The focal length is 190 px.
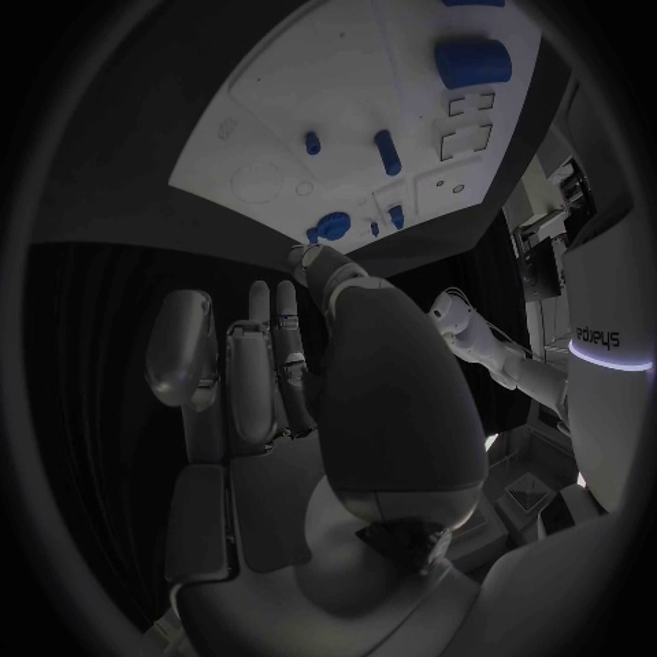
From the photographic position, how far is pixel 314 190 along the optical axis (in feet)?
0.70

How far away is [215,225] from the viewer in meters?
0.22

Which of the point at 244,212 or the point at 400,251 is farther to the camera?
the point at 400,251

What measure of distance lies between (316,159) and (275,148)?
0.04m

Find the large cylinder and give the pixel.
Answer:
(471, 62)

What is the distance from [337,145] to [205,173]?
0.443 ft

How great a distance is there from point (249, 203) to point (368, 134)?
0.15 meters

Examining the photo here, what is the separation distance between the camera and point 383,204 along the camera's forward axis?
0.27m

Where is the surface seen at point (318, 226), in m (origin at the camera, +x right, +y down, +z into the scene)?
(-0.009, -0.134, 0.286)

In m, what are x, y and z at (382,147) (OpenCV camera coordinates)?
(0.056, -0.137, 0.137)

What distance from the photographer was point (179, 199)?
155 mm

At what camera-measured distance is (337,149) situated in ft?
0.50

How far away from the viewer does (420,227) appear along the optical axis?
368 mm

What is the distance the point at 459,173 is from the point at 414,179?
76 mm

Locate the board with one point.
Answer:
[274, 123]

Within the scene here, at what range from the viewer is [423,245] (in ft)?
1.55

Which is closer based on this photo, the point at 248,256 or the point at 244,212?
the point at 244,212

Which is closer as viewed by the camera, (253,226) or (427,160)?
(427,160)

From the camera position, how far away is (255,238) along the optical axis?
29.2 centimetres
